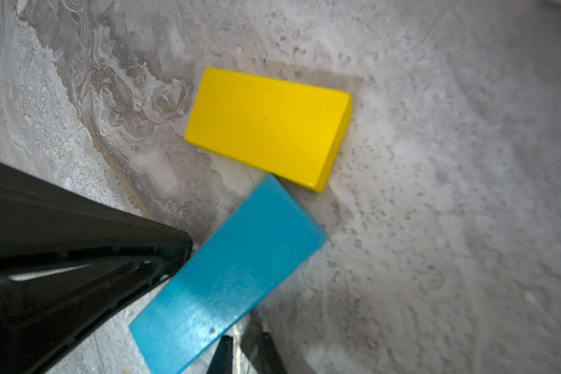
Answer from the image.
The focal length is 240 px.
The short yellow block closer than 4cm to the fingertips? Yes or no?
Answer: no
